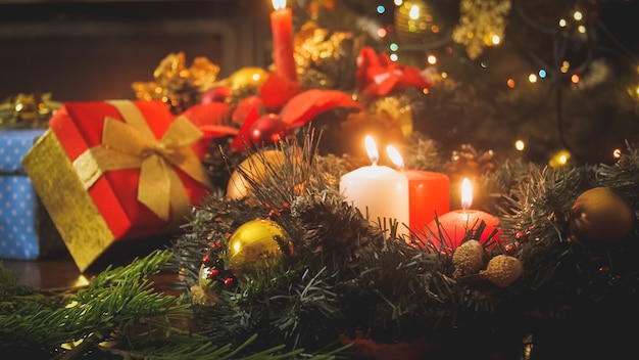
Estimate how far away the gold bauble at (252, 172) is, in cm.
100.1
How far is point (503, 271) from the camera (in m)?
0.633
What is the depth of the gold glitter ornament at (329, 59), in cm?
139.3
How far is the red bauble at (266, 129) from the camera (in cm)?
110.1
